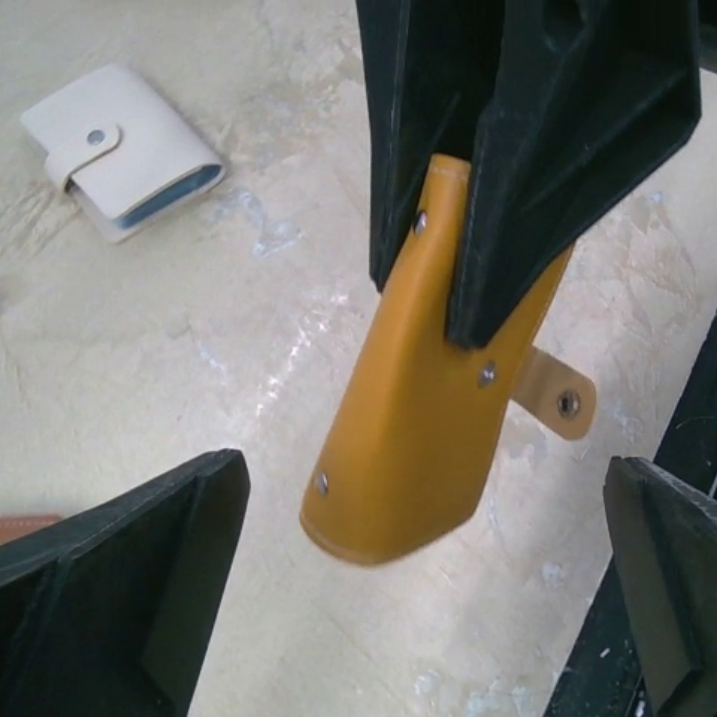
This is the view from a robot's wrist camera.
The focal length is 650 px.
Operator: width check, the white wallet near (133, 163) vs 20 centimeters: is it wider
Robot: No
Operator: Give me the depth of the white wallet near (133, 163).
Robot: Approx. 36 centimeters
